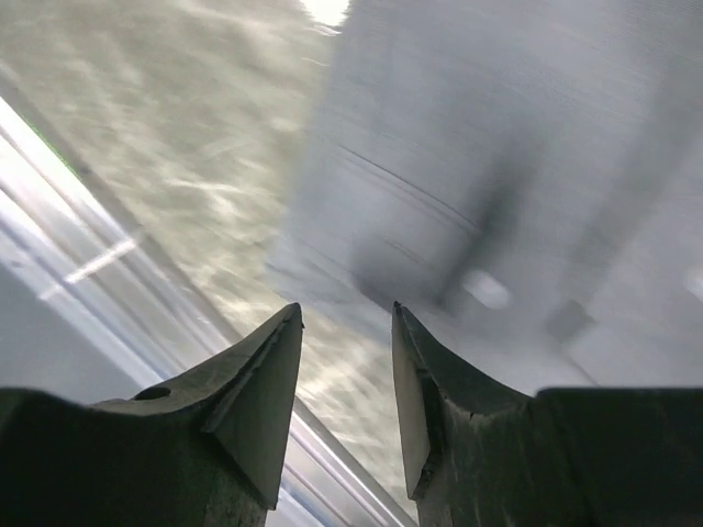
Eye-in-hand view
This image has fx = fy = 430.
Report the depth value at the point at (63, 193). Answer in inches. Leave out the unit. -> 8.3
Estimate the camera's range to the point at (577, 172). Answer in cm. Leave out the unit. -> 15.3
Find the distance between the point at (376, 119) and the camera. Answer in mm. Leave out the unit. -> 158
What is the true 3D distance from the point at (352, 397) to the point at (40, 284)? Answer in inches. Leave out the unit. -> 7.7
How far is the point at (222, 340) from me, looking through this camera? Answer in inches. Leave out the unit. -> 9.7
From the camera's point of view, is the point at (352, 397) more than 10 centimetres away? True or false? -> True
